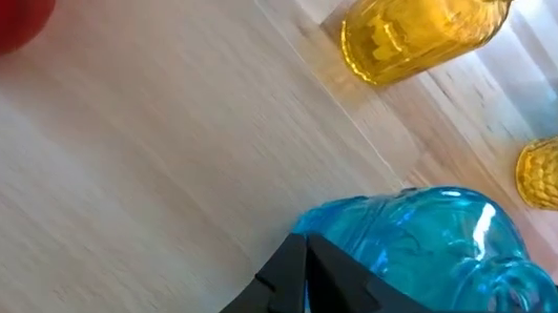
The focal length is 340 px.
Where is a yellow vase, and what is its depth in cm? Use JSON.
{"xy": [405, 35], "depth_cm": 17.8}
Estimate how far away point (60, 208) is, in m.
0.138
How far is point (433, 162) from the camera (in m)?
0.254
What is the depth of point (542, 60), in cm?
28.8
